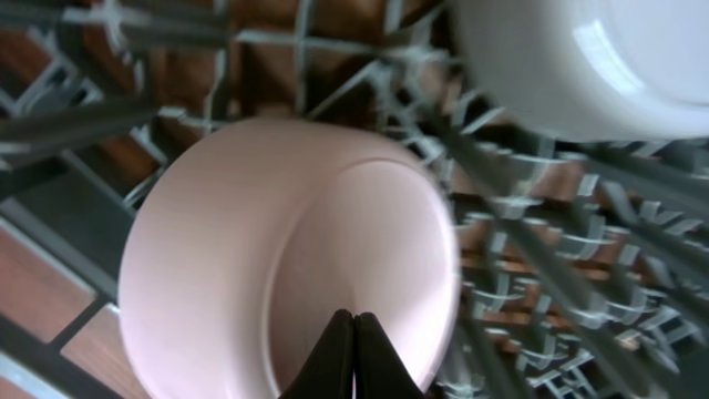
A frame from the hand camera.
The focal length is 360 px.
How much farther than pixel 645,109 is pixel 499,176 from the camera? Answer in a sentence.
The gap is 2.1 inches.
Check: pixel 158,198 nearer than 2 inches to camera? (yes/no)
no
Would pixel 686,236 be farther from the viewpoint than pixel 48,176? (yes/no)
yes
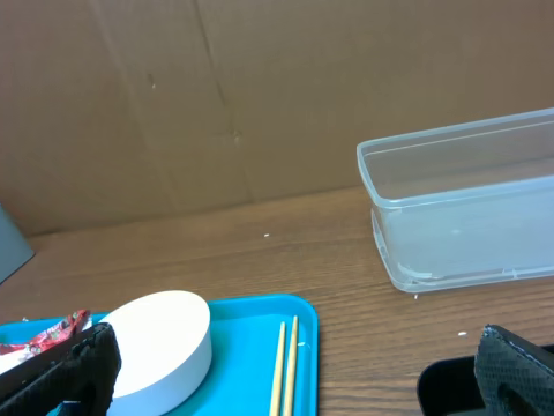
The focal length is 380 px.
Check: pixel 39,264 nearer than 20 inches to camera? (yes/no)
no
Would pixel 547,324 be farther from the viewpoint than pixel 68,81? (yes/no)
no
